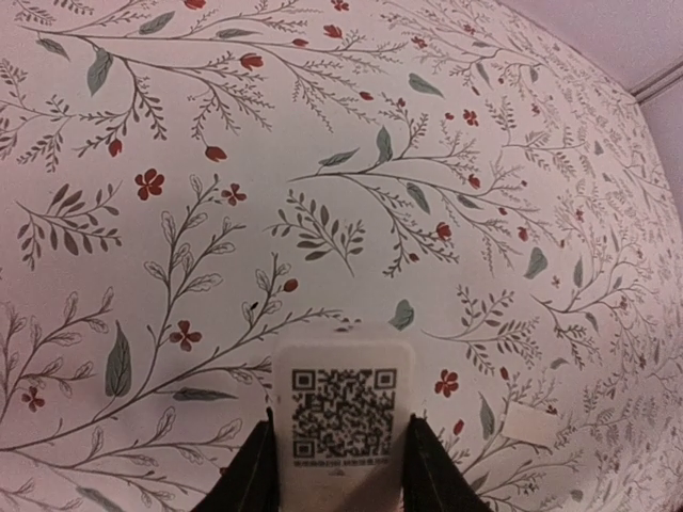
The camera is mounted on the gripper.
What's the distance from my viewpoint to the white remote control @ (344,411)?
8.0 centimeters
Depth-wise, which is further back, pixel (342,298) or pixel (274,35)?
Pixel (274,35)
From where the camera stands, is pixel (410,95) or pixel (255,459) closer?
Pixel (255,459)
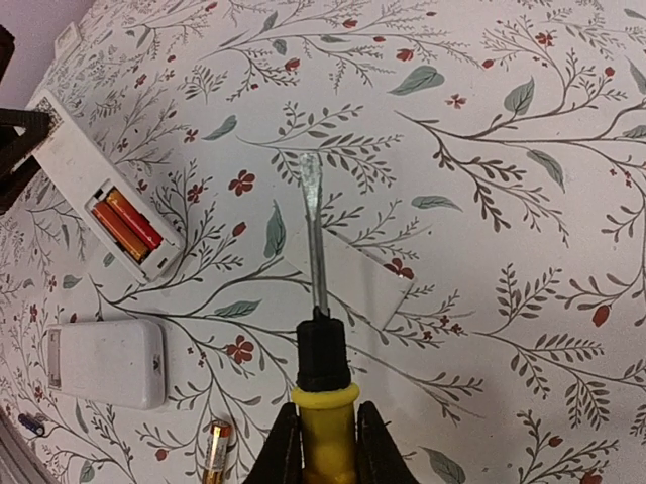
What's the distance from my viewpoint to the yellow-handled screwdriver @ (325,429)?
7.8 centimeters
Depth-wise, which is further back, pixel (259,208) or the flat white cover plate @ (353,274)?
Pixel (259,208)
From where the camera stands, is pixel (437,140) or pixel (106,120) closer?
Pixel (437,140)
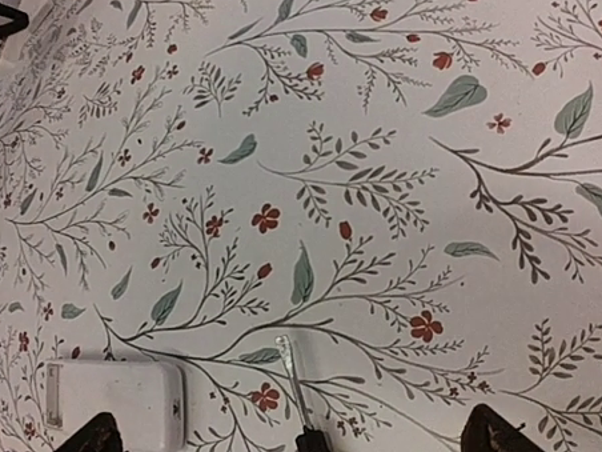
What's the distance from my viewpoint to pixel (200,220)?
27.1 centimeters
Depth-wise, which is further back, pixel (373,187) or pixel (71,238)?
Pixel (71,238)
From where the camera stands, is pixel (168,243) or pixel (171,35) closer?
Pixel (168,243)
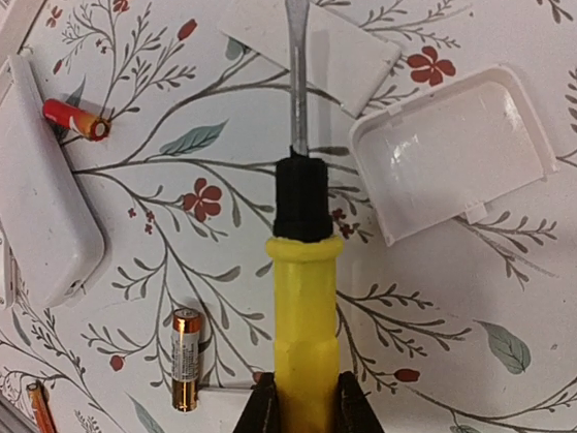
What's the distance from my viewpoint to the cover plate @ (312,43)?
10.5 centimeters
Depth-wise, which is further back, the yellow-handled screwdriver @ (301,302) or pixel (86,118)?
Pixel (86,118)
From where the camera stands, is pixel (18,58) or pixel (256,27) closer?
Pixel (256,27)
